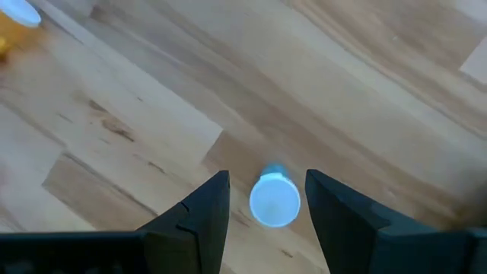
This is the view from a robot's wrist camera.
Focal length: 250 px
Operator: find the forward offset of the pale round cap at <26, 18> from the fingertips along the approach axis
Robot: That'd be 0.109m.
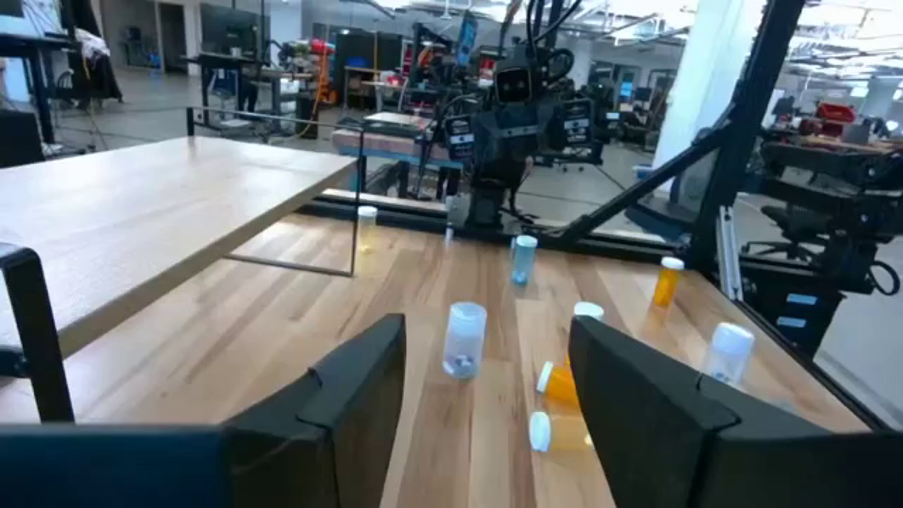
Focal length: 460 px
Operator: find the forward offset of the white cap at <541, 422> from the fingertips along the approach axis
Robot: That'd be 0.176m.
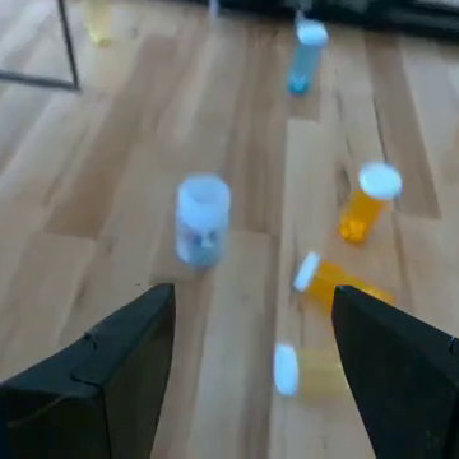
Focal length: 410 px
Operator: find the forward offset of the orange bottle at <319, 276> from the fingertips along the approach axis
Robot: That'd be 0.147m.
